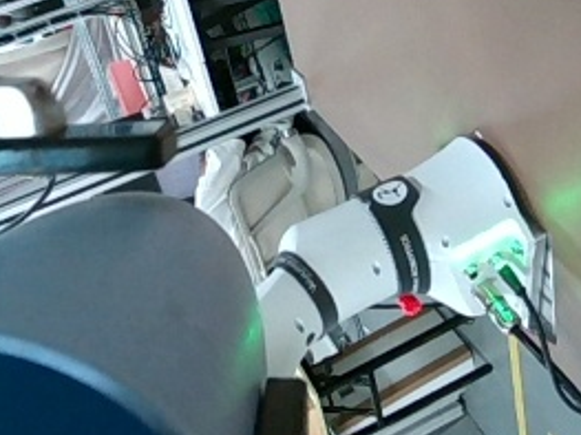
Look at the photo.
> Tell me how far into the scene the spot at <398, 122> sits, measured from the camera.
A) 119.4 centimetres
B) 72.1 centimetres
A) 119.4 centimetres
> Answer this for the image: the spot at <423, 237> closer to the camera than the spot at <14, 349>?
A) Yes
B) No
B) No
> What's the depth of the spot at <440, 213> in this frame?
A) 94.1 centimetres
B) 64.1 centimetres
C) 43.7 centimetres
A) 94.1 centimetres
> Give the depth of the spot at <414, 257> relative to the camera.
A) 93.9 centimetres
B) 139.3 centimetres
A) 93.9 centimetres
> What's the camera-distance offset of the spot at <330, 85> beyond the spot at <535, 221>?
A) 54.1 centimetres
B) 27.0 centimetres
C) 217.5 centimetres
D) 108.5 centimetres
A) 54.1 centimetres
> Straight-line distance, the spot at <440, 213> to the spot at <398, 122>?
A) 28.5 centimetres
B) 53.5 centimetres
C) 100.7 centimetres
A) 28.5 centimetres
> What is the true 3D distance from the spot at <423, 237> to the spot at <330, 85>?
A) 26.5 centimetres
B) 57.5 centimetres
B) 57.5 centimetres
